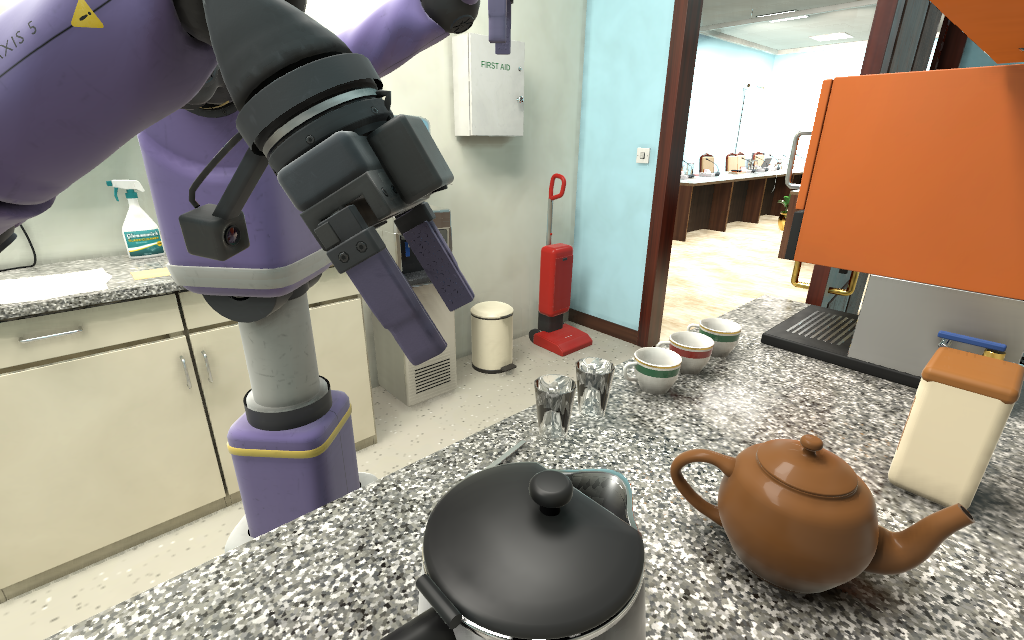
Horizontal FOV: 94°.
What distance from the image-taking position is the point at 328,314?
1.826 m

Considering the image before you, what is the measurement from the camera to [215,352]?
5.242 feet

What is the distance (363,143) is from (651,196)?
2903 mm

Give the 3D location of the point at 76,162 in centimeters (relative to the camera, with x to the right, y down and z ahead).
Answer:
(-20.7, -7.5, 22.8)

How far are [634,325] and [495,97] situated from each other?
1.658m

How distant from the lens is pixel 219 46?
197mm

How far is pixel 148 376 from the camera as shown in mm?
1489

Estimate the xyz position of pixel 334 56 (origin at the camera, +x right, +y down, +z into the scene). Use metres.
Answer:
(-0.075, -0.112, 0.204)

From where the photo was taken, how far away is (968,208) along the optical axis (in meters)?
0.755

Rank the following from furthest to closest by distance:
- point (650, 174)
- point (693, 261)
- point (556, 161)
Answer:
point (693, 261) > point (556, 161) > point (650, 174)

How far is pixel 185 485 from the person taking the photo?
164.8cm

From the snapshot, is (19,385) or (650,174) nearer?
(19,385)

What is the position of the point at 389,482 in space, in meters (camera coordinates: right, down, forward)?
(-0.157, 0.209, 0.617)

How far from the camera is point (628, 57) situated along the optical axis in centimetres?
279.3

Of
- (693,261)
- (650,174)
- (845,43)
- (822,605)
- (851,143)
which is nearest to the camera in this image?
(822,605)

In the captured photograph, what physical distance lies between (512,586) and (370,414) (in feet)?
6.472

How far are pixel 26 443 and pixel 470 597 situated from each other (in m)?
1.753

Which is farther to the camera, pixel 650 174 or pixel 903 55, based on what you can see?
pixel 650 174

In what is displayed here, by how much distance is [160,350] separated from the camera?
1491 millimetres

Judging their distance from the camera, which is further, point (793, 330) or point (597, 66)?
point (597, 66)

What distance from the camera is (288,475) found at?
695 millimetres

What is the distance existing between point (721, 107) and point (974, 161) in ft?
35.719

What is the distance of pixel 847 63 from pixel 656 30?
10.462 meters
